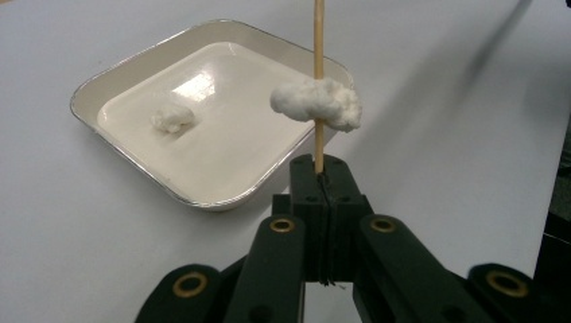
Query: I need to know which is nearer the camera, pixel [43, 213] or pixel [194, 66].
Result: Pixel [43, 213]
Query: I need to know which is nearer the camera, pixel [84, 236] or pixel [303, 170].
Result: Pixel [303, 170]
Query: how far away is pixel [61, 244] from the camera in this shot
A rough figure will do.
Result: 0.15 metres
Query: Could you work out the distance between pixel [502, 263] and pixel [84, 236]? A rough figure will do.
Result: 0.21 metres
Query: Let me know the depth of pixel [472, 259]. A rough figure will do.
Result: 0.15 metres
